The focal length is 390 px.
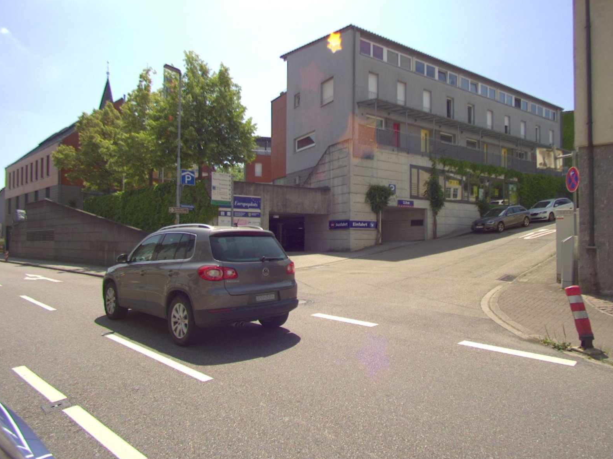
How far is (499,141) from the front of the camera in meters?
31.8

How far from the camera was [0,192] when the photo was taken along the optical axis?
53147 millimetres

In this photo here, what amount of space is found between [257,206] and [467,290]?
12878 millimetres

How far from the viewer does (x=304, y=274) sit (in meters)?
4.91

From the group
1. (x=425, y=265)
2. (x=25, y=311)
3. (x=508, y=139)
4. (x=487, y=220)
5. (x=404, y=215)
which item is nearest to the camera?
(x=25, y=311)

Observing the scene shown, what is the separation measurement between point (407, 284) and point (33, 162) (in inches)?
1595

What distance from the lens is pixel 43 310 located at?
806cm

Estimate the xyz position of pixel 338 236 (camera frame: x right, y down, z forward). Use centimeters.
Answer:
(186, 39, 2201)

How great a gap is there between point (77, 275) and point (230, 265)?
598 inches

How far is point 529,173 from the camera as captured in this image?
101ft

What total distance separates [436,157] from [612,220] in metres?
17.7

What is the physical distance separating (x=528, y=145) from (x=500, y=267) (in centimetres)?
2669

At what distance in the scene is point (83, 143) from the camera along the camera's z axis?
28042 millimetres

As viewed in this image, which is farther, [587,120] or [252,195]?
[252,195]

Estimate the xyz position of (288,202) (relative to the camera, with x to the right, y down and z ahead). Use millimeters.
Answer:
(-932, -1439, 21276)

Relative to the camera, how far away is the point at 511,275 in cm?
1138

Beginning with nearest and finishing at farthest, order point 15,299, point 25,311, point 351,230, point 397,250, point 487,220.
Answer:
point 25,311 < point 15,299 < point 397,250 < point 351,230 < point 487,220

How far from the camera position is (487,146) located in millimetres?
31586

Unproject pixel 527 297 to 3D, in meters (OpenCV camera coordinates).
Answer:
(4.80, 1.43, 8.24)

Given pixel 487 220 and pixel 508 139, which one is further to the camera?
pixel 508 139

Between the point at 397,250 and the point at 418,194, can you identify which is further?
the point at 418,194

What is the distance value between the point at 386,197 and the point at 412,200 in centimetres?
266

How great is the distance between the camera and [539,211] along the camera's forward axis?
2604cm
